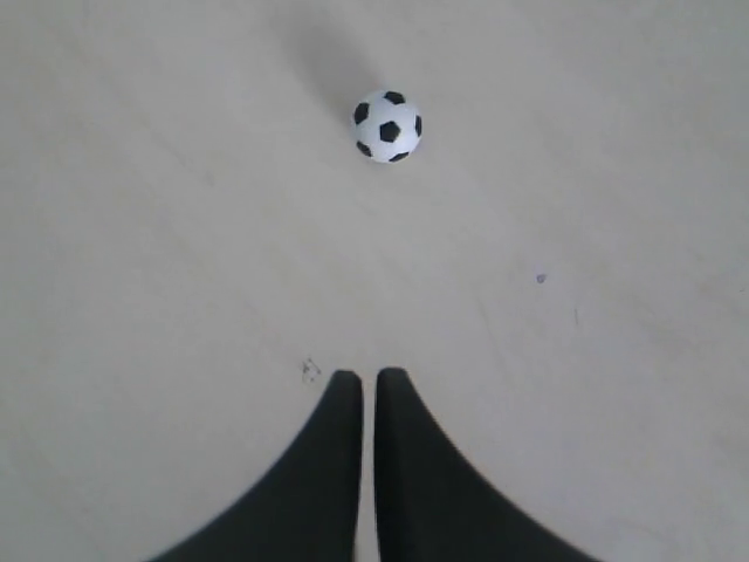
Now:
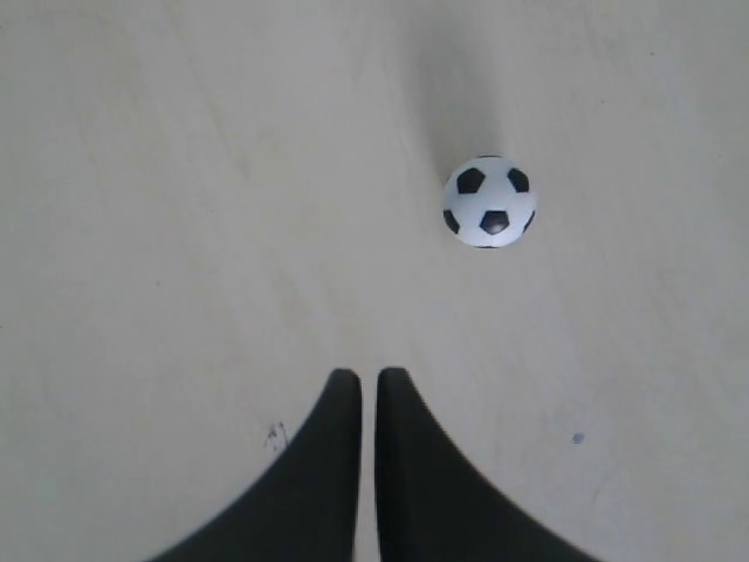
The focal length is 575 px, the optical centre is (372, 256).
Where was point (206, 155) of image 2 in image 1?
[181, 187]
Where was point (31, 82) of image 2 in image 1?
[45, 190]
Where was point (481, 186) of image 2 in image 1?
[369, 112]
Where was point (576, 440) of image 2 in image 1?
[540, 281]
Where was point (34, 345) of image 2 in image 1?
[108, 376]
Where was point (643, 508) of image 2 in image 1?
[618, 312]
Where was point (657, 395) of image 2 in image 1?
[587, 218]
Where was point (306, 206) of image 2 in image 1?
[264, 192]
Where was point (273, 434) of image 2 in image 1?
[307, 369]
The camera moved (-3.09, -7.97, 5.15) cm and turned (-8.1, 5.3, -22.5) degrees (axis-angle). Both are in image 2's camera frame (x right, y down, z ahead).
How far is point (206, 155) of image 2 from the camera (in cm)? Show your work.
Match in image 1: (181, 187)
Lens distortion: small
With the camera's turn undone = (181, 187) rotated by (8.1, -5.3, 22.5) degrees = (174, 16)
Disparity in y = 16 - 155 = -139 px
Pixels from centre = 16 - 256 = -240 px
Depth = (focal length * move down - pixels from centre * move ahead) / disparity = (575 * (-7.97) - (-240) * 5.15) / (-139) = (-4582.75 - (-1236)) / (-139) = -3346.75 / (-139) = 24.1 cm
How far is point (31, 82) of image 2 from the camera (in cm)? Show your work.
Match in image 1: (45, 190)
Lens distortion: small
With the camera's turn undone = (45, 190) rotated by (8.1, -5.3, 22.5) degrees = (29, -44)
Disparity in y = -44 - 82 = -126 px
Pixels from centre = -44 - 256 = -300 px
Depth = (focal length * move down - pixels from centre * move ahead) / disparity = (575 * (-7.97) - (-300) * 5.15) / (-126) = (-4582.75 - (-1545)) / (-126) = -3037.75 / (-126) = 24.1 cm
